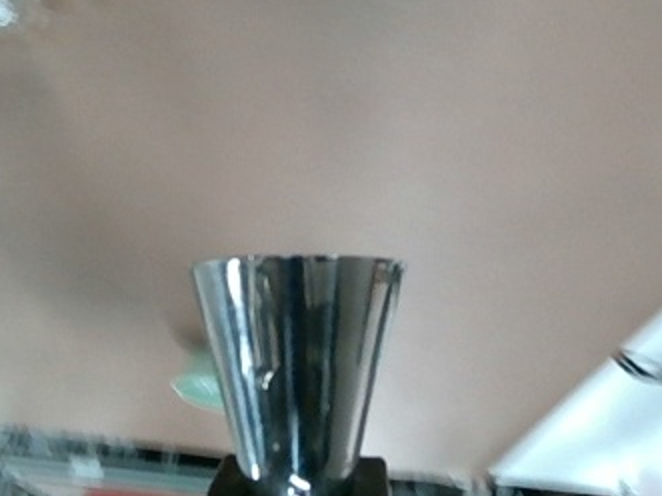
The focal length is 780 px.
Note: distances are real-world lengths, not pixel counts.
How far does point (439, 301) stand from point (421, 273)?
0.066 m

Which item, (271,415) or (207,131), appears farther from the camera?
(207,131)

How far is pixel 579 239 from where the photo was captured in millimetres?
618

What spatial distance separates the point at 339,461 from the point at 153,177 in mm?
496

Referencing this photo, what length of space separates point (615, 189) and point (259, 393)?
1.535 feet

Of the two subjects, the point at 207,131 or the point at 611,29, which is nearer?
the point at 611,29

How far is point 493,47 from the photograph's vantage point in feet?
1.403

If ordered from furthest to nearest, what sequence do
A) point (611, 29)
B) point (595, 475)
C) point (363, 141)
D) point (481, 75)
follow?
1. point (595, 475)
2. point (363, 141)
3. point (481, 75)
4. point (611, 29)

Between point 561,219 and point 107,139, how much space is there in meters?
0.344

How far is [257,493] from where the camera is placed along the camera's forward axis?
0.454ft

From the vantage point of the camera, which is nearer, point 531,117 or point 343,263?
point 343,263

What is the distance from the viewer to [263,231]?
66.6 cm

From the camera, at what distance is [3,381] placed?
1248mm

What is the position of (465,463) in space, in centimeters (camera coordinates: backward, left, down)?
(-145.1, -25.2, 40.3)

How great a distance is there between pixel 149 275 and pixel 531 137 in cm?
43.2

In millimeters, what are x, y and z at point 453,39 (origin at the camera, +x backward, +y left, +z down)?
(-426, -68, -116)

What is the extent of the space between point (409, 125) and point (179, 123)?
15.7 centimetres

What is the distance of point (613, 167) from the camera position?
0.520 metres

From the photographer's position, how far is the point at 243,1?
1.371 ft

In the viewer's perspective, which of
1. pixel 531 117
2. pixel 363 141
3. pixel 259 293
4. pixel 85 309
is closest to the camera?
pixel 259 293

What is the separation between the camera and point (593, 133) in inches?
19.22

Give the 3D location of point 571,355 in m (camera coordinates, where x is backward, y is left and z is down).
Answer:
(-0.867, -0.271, 0.120)

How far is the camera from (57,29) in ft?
1.498
